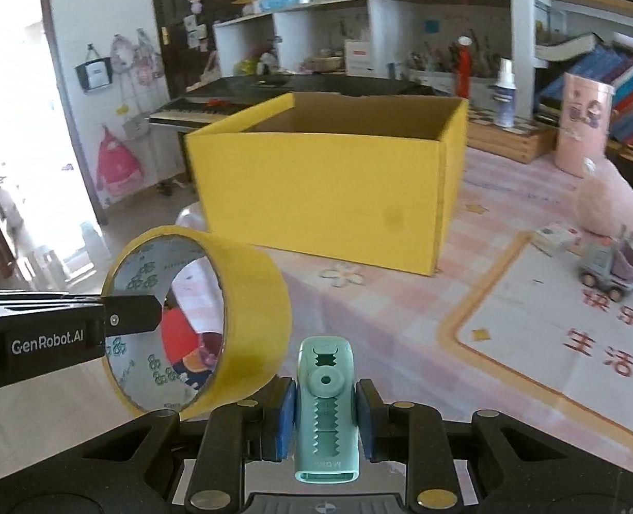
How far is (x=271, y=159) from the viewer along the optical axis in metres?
0.318

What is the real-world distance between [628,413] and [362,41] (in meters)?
1.052

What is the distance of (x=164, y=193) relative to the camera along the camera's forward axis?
2587 mm

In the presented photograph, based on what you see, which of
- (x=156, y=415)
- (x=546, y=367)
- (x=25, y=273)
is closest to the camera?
(x=156, y=415)

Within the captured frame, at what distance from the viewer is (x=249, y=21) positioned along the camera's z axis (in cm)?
134.4

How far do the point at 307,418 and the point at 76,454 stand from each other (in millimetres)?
72

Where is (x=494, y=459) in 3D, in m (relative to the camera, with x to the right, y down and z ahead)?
(0.035, 0.039, 0.062)

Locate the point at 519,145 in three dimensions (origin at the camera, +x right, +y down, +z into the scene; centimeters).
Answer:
(32.0, -18.5, 53.6)

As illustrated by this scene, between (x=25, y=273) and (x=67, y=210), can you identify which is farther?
(x=67, y=210)

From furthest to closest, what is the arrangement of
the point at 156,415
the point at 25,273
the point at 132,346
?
the point at 25,273
the point at 132,346
the point at 156,415

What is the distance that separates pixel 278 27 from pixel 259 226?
101.4cm

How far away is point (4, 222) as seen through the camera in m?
2.405

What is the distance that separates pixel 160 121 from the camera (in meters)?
1.144

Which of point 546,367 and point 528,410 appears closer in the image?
point 528,410

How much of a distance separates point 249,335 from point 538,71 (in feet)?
2.597

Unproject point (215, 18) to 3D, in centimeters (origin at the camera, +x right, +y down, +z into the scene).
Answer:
(-51.3, -123.4, 165.9)

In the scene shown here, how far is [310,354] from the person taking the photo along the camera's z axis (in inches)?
5.07

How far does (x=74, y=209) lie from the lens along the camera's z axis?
8.102 ft

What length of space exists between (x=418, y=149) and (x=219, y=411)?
23.1cm

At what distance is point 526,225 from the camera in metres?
0.381

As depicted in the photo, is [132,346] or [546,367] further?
[546,367]

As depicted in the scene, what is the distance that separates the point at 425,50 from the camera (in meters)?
0.936

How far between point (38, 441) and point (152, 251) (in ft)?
4.389
